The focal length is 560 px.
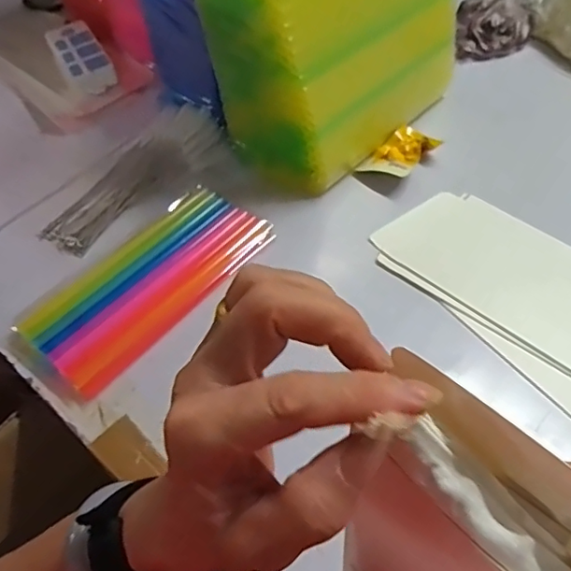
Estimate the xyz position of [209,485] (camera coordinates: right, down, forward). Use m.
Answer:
(-0.025, 0.067, 0.185)

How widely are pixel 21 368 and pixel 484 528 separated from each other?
0.51 m

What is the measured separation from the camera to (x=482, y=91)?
80.7 centimetres

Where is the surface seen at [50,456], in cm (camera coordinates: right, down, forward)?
(-27.7, 20.3, 65.8)

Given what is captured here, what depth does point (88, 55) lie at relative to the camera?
88.7 cm

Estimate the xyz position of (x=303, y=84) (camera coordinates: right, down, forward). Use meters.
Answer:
(0.019, -0.209, 0.602)

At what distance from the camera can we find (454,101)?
79.5 centimetres

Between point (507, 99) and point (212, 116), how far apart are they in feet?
1.34

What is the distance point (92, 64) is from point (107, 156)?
0.21 meters

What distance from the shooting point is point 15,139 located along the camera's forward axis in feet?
2.68

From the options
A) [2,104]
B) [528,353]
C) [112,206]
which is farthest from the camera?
[2,104]

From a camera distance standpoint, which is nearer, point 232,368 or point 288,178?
point 232,368

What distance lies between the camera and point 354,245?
690mm

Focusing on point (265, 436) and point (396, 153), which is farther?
point (396, 153)

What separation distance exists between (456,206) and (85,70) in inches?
23.17

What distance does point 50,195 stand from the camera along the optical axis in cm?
74.1

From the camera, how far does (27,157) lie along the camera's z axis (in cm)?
79.5

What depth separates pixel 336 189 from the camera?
70.7 centimetres

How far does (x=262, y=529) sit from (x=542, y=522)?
0.295ft

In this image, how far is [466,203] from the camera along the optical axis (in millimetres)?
659

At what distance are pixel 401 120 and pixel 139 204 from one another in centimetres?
35.2

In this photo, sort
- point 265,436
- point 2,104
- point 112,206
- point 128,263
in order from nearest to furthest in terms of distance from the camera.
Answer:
1. point 265,436
2. point 128,263
3. point 112,206
4. point 2,104

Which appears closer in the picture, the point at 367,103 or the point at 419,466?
the point at 419,466
